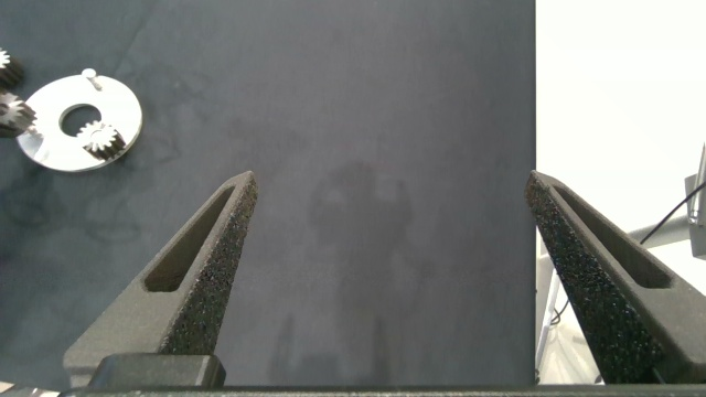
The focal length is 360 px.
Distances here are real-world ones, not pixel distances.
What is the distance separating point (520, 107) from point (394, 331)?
1.292ft

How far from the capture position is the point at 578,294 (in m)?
0.093

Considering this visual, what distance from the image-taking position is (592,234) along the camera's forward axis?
0.308 feet

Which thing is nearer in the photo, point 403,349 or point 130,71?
point 403,349

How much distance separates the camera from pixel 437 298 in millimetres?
445

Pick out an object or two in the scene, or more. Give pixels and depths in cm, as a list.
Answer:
- distant disc (56,149): 43.7 cm

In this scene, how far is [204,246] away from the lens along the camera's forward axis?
0.294 feet

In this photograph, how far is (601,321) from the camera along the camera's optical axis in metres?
0.084

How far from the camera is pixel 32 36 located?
1.634 ft

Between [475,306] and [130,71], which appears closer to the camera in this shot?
[475,306]

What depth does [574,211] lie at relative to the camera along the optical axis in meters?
0.104

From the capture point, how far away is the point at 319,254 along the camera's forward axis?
445 mm

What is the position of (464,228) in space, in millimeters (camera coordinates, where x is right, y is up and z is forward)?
(144, -40, 481)

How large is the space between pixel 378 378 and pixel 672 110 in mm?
818

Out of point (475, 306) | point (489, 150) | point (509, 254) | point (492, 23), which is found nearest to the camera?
point (475, 306)

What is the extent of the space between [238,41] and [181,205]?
0.268 metres

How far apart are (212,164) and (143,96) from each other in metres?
0.143

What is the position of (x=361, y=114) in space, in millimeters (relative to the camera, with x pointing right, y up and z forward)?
(5, 124, 522)
